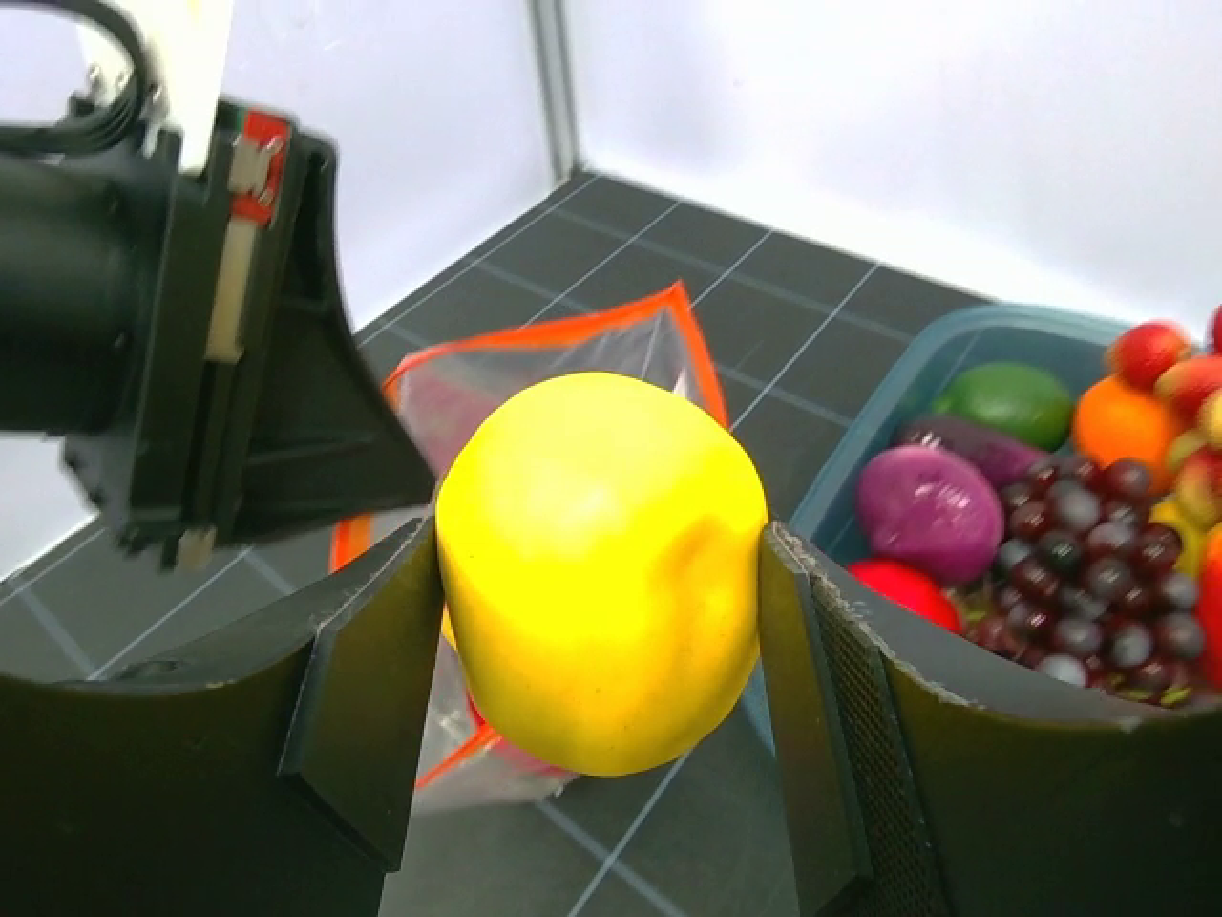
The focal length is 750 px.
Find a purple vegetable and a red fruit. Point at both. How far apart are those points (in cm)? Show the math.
Purple vegetable: at (927, 507), depth ≈ 37.3 cm
Red fruit: at (1148, 348), depth ≈ 39.2 cm
Offset in the image plane ≈ 15.1 cm
Depth offset = 39.2 - 37.3 = 1.9 cm
Straight-line distance = √(offset in the image plane² + depth offset²) = √(15.1² + 1.9²) = 15.2 cm
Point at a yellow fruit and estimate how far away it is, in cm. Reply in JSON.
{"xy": [604, 514], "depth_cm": 12.5}
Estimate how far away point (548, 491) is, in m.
0.127
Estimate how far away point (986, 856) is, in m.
0.062
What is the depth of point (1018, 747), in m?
0.054
